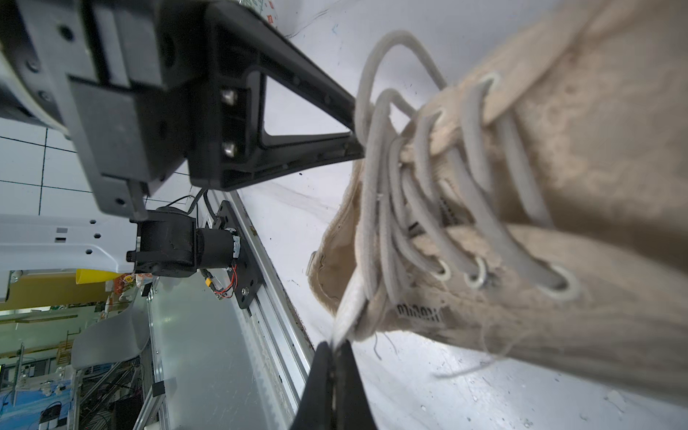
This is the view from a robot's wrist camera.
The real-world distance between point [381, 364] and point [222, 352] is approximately 0.332 metres.
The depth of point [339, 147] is 0.116 metres.
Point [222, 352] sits 0.423 metres from the camera.
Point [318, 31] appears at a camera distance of 0.338 metres.
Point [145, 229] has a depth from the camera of 0.306 metres.
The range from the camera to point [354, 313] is 0.087 metres.
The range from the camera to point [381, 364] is 0.228 metres.
